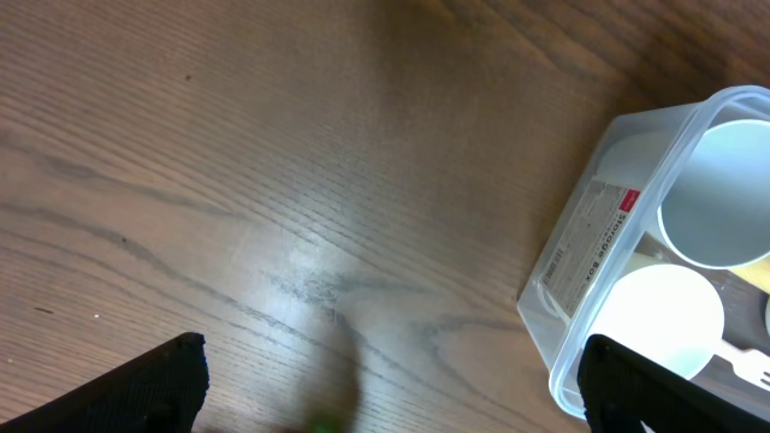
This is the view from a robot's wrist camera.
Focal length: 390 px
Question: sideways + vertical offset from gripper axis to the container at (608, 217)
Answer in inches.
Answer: 4.9 right and 0.9 down

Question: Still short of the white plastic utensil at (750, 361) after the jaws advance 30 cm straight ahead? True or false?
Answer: false

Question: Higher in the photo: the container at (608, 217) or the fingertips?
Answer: the container at (608, 217)

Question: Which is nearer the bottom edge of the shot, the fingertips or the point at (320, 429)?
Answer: the point at (320, 429)

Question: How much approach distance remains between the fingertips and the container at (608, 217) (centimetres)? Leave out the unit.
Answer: 12.5

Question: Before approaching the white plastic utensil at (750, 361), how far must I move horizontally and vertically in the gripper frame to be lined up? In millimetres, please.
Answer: 287 right and 166 down

